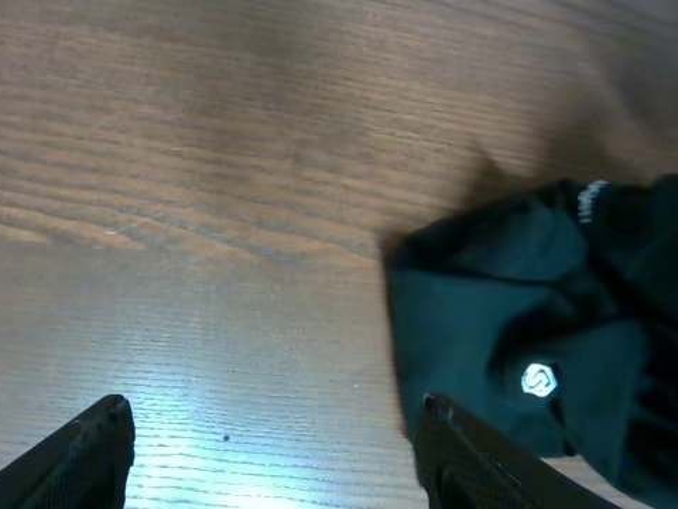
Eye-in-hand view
1. 6 centimetres forward along the gripper axis — would that still leave it short of the small white logo seen at (537,381)?
Yep
2. 9.5 centimetres forward along the gripper axis — would that still leave it short of the black garment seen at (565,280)?
Yep
3. Relative to where the hand is now, is the black garment left or right?
Right
4. does the gripper need to shift right to line up with the small white logo seen at (537,381)
Yep
